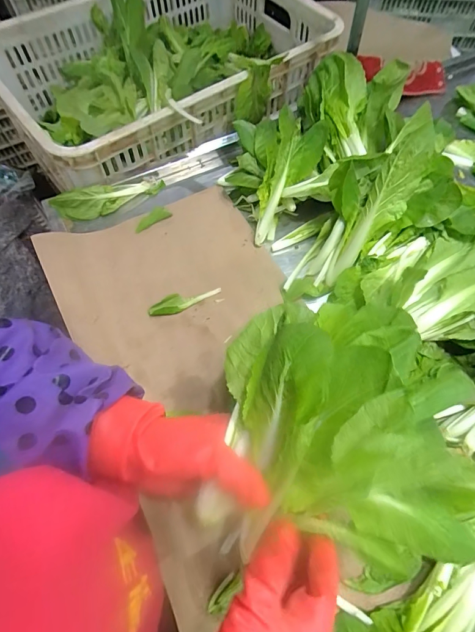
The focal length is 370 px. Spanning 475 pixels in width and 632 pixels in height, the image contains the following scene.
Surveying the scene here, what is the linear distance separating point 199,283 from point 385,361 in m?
0.310

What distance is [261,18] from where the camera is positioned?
2.685 ft

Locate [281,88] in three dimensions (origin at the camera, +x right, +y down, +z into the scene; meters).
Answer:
(0.085, -0.437, 0.702)

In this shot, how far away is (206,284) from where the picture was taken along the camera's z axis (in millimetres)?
509

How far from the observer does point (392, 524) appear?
25.6 cm

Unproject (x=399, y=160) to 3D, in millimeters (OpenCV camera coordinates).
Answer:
(189, -182, 425)

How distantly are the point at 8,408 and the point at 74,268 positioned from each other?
265 mm

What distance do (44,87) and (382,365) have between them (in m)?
0.886

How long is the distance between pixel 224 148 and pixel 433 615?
641 mm

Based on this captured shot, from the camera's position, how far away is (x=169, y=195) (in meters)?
0.589

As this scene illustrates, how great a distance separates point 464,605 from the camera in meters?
0.324

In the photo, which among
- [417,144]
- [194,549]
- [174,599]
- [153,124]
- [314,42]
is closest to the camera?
[174,599]

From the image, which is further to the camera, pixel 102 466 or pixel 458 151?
pixel 458 151

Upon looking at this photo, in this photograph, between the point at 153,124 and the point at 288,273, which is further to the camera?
the point at 153,124

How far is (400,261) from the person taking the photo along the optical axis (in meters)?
0.476

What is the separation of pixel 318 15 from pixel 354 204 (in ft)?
1.637

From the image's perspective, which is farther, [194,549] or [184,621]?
[194,549]

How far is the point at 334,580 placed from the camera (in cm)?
24.9

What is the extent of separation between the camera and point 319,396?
9.79 inches

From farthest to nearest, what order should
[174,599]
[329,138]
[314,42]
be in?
[314,42] → [329,138] → [174,599]

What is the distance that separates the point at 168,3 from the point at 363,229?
2.503 ft

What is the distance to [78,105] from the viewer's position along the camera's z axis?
72.9 centimetres

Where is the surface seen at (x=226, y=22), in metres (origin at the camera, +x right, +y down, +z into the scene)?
(-0.027, -0.750, 0.933)
